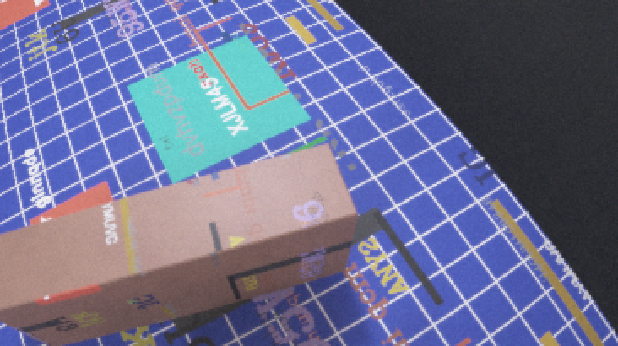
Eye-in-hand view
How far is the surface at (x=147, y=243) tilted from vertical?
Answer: 90 deg.
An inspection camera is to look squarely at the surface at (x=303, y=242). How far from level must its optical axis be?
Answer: 0 deg.
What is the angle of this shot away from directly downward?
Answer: 32 deg.
